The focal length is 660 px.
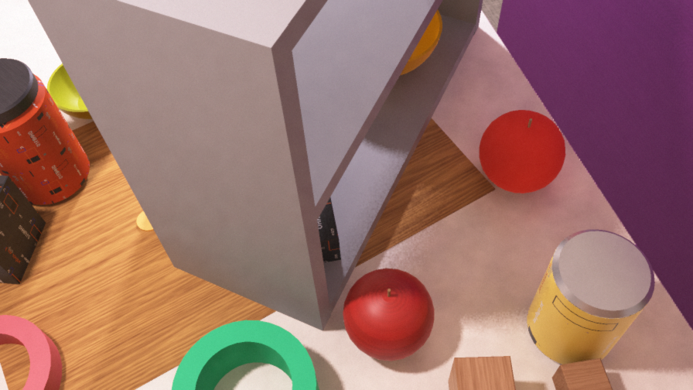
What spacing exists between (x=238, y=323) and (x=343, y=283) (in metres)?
0.105

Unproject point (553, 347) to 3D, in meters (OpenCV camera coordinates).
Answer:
(0.170, 0.125, 0.541)

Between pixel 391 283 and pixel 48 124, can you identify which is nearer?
pixel 391 283

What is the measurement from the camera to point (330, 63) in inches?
20.60

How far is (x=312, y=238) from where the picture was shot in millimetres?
464

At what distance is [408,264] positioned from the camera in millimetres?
620

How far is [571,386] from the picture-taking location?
51.6 cm

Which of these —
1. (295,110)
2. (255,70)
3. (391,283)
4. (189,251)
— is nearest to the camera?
(255,70)

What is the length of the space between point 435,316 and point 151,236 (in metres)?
0.287

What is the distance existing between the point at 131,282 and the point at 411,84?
14.06 inches

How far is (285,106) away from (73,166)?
39.6cm

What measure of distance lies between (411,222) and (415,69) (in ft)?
0.629

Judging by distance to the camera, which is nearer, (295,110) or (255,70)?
(255,70)

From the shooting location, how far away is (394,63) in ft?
1.708

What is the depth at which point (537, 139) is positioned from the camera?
0.603 metres

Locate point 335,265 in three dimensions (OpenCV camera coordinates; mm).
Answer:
(-10, 65, 603)

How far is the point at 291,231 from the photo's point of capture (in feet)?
1.485

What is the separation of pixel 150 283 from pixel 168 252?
42mm

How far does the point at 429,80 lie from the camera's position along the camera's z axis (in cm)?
72.6

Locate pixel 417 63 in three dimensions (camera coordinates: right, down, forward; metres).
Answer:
(0.074, -0.138, 0.688)

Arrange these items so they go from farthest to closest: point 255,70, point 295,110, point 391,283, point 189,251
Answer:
1. point 189,251
2. point 391,283
3. point 295,110
4. point 255,70

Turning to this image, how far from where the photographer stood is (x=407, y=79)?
28.70 inches
